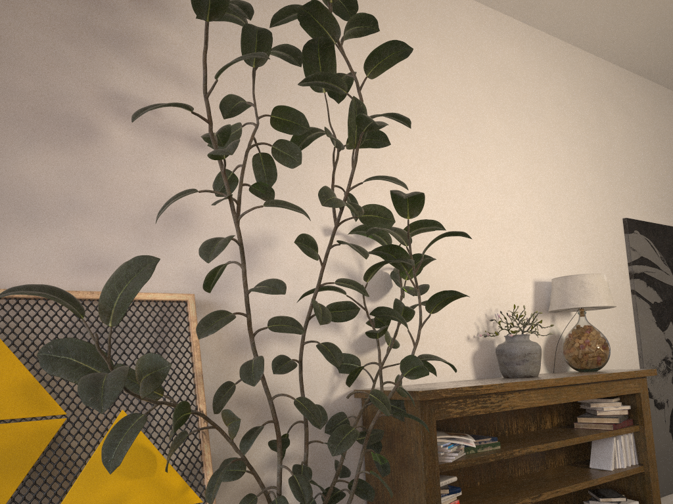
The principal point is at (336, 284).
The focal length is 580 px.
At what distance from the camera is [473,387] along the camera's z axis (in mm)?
2572

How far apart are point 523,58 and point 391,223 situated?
7.89ft

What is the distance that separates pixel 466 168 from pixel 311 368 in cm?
161

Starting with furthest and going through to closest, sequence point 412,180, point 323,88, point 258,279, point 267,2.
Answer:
1. point 412,180
2. point 267,2
3. point 258,279
4. point 323,88

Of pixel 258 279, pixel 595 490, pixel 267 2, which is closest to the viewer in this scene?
pixel 258 279

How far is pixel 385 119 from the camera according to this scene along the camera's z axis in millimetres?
3128

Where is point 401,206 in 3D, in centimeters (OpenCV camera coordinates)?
(26, -31, 229)

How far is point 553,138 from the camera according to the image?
4.01m

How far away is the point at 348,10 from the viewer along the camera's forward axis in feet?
8.15

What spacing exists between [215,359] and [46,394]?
67 centimetres

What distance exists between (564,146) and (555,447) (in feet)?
7.12

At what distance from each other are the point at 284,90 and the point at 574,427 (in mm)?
2538

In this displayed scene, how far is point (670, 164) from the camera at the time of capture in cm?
495

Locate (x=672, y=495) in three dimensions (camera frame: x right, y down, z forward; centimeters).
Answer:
(245, 155, 426)

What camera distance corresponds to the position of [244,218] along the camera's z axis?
2.56m

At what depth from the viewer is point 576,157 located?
414cm

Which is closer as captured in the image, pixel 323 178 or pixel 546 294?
pixel 323 178

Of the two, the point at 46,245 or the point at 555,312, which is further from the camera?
the point at 555,312

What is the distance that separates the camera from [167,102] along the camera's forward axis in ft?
7.97

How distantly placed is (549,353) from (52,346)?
295 centimetres

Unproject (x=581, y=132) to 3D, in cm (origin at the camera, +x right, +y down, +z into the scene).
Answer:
(178, -110, 423)

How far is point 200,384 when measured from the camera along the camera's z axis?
2186 millimetres
